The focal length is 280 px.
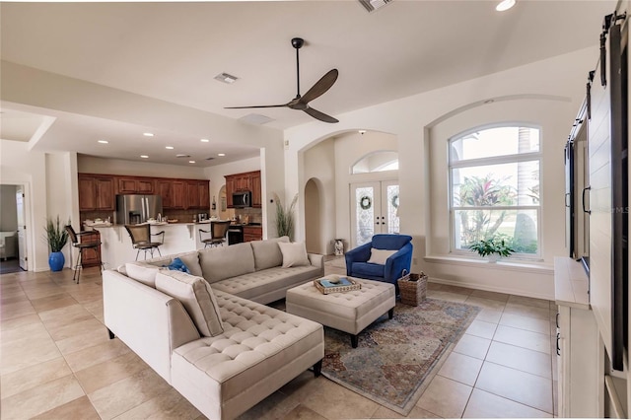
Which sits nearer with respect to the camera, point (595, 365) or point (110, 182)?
point (595, 365)

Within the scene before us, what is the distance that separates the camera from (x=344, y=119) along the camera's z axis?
5.55 metres

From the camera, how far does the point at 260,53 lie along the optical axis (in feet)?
10.6

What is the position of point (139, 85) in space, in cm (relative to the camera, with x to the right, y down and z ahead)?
(-248, -176, 395)

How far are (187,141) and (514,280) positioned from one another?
6.26 metres

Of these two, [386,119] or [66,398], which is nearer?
[66,398]

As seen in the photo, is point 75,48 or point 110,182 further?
point 110,182

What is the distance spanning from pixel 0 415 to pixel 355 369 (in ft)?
8.43

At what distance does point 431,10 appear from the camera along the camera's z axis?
8.46ft

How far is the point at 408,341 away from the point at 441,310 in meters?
1.05

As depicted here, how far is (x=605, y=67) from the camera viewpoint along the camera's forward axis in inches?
41.8

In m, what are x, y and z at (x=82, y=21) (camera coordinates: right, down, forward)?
(-2.12, -1.72, 2.55)

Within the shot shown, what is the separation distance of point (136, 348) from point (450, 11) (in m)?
4.10

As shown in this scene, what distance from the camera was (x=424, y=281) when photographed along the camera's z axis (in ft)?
12.8

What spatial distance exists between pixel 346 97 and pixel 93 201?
7002 mm

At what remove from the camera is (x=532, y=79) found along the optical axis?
3.71 metres

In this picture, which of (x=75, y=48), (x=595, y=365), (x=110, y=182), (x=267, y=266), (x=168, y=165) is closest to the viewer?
(x=595, y=365)

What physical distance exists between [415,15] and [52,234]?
8.04m

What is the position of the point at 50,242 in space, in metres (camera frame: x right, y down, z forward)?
(-5.88, 0.71, 6.22)

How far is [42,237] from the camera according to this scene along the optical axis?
6.33 m

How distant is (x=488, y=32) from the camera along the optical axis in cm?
296

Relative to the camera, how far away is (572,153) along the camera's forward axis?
2.53 metres

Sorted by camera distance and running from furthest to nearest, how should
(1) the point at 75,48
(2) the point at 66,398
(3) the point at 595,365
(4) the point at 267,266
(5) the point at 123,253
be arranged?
(5) the point at 123,253 → (4) the point at 267,266 → (1) the point at 75,48 → (2) the point at 66,398 → (3) the point at 595,365
